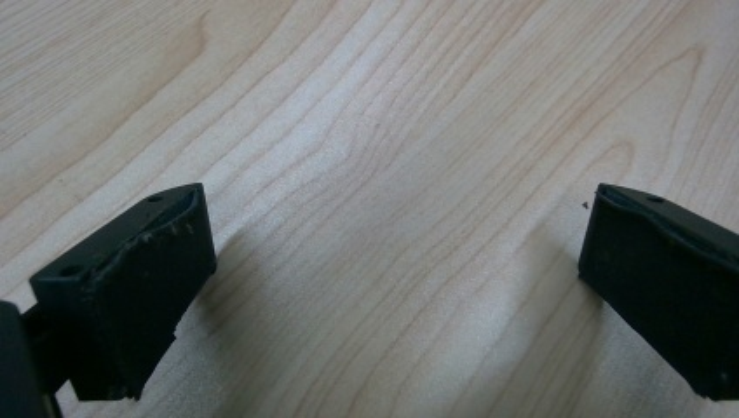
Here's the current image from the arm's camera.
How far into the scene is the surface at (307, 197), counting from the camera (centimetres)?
10.2
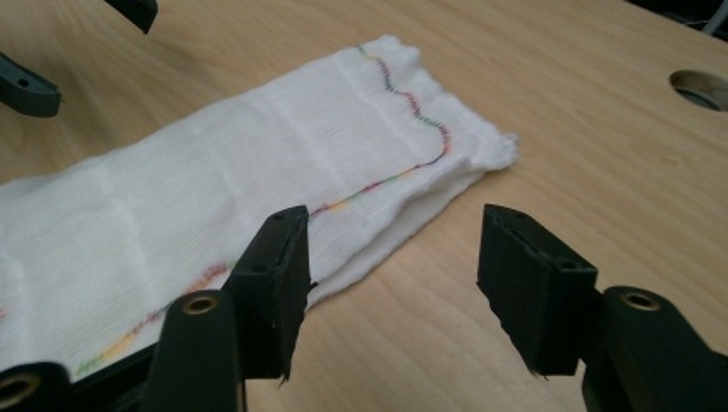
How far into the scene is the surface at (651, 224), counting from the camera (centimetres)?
20.0
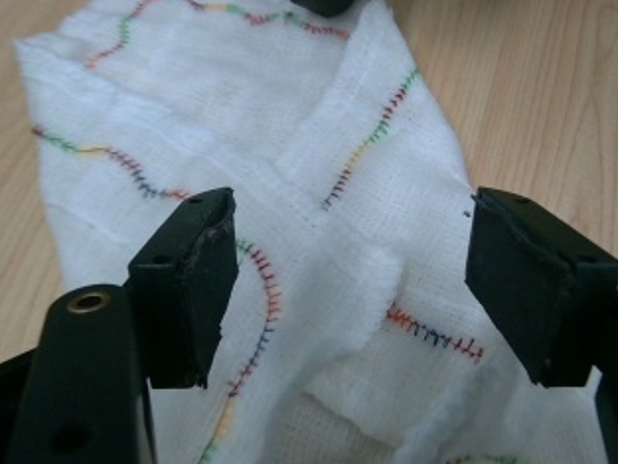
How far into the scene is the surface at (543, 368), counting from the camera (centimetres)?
7.7
